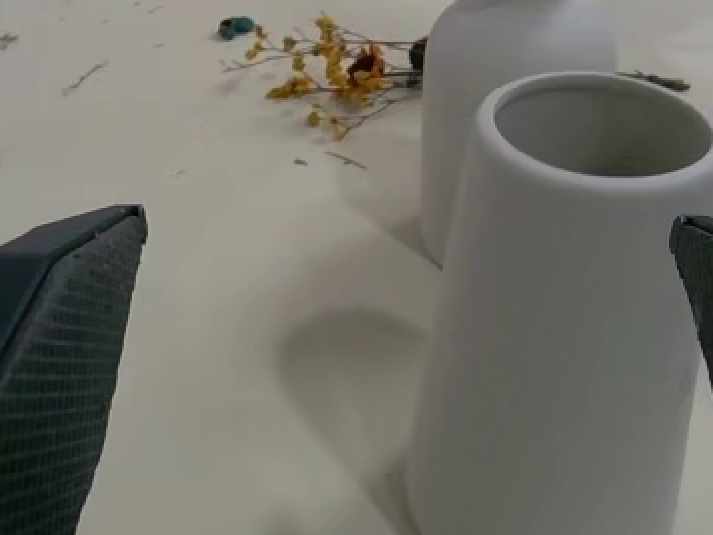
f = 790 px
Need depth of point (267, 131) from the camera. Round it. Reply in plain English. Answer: The range from the camera to point (267, 131) is 45 centimetres.
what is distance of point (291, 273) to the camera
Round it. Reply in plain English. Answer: The distance from the camera to point (291, 273) is 35 centimetres.
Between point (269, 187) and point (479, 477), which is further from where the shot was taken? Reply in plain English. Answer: In terms of distance to the camera, between point (479, 477) and point (269, 187) the larger belongs to point (269, 187).
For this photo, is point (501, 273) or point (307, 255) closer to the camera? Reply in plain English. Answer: Of point (307, 255) and point (501, 273), the one nearer the lens is point (501, 273).
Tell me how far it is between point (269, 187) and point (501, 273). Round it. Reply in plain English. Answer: A string stretched from point (269, 187) to point (501, 273) would measure 24 centimetres.
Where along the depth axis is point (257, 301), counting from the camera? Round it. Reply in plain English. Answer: The estimated depth of point (257, 301) from the camera is 34 centimetres.
